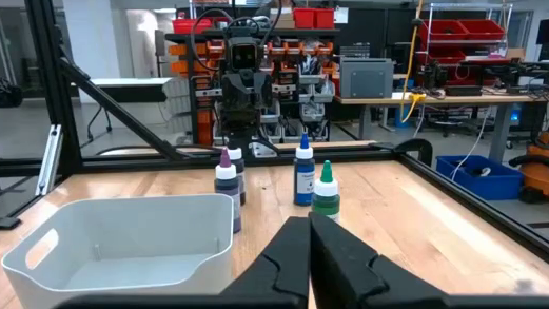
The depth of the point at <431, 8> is 2.40 meters.
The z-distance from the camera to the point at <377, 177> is 0.70 meters.
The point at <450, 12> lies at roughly 2.61 meters from the camera.
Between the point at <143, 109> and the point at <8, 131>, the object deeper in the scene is the point at <143, 109>.
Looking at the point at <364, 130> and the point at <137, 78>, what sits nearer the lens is the point at <364, 130>.
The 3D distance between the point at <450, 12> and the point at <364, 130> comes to 1.35 meters.
